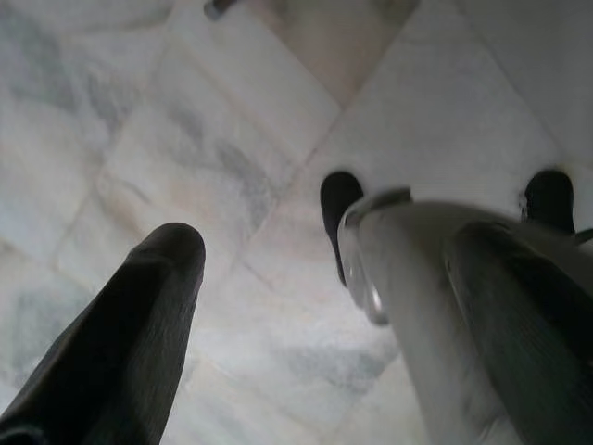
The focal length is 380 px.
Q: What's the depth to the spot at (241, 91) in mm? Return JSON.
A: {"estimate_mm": 575}
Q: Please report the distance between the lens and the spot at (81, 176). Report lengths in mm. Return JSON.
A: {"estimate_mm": 616}
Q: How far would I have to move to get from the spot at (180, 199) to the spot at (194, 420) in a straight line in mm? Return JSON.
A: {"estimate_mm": 401}
